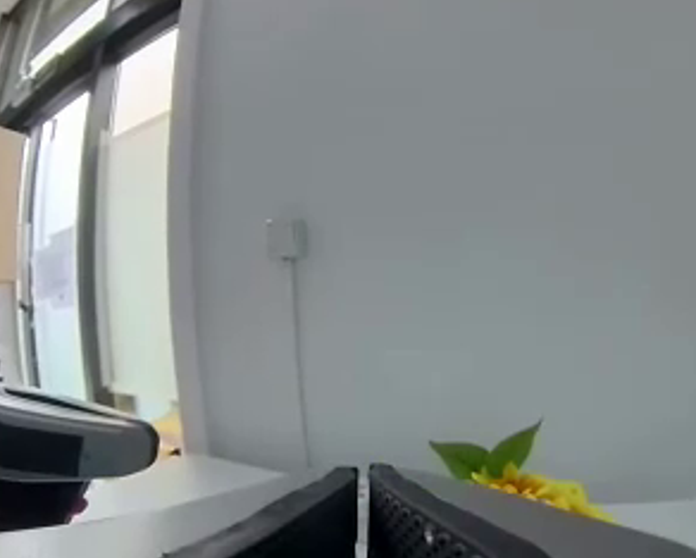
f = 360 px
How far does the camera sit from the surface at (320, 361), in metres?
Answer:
0.766 m
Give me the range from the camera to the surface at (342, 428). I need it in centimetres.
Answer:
74.0 cm
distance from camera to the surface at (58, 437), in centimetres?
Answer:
11.8 cm
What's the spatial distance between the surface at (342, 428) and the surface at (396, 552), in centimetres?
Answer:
70.7 cm
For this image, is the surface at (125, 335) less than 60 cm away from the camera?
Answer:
no
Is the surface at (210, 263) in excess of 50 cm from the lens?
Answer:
yes
